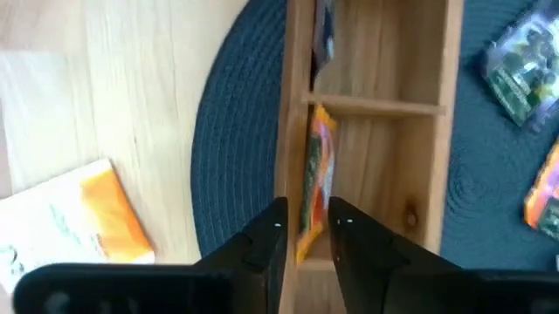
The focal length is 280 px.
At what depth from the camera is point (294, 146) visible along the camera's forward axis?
0.417 ft

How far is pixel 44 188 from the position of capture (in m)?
0.157

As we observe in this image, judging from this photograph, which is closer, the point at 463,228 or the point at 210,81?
the point at 210,81

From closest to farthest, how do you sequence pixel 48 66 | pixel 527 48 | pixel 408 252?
pixel 408 252 → pixel 48 66 → pixel 527 48

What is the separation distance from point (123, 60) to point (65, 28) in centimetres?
3.5

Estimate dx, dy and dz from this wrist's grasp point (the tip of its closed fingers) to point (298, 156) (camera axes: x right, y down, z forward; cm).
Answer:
(-0.3, -2.0, 1.8)

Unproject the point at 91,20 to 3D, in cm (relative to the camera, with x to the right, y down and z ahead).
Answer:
(-10.7, -7.9, 15.8)

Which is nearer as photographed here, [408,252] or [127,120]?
[408,252]

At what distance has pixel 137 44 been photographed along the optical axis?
0.530 feet

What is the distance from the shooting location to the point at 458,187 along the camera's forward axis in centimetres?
19.1

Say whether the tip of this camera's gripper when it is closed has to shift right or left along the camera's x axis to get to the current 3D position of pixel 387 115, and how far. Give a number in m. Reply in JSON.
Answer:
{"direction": "right", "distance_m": 0.047}

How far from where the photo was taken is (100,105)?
6.34 inches

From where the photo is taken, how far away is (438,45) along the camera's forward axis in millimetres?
137

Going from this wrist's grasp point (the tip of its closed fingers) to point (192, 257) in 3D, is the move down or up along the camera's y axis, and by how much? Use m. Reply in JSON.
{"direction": "down", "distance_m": 0.041}

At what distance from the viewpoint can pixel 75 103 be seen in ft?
0.522

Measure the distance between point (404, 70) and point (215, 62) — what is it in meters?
0.111

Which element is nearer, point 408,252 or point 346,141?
point 408,252

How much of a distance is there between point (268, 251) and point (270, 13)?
0.492ft

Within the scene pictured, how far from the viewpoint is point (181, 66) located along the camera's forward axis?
6.51 inches

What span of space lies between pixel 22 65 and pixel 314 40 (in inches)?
6.30

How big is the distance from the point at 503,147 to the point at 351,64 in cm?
12.4

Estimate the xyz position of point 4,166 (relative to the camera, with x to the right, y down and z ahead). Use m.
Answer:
(-0.154, 0.004, 0.156)

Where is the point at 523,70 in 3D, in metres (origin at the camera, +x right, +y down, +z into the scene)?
(0.160, -0.060, 0.186)

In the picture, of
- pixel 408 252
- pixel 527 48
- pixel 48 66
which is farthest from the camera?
pixel 527 48

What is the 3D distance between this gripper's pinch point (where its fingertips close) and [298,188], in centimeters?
2.0

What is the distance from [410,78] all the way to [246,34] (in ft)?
0.322

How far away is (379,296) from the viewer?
62 millimetres
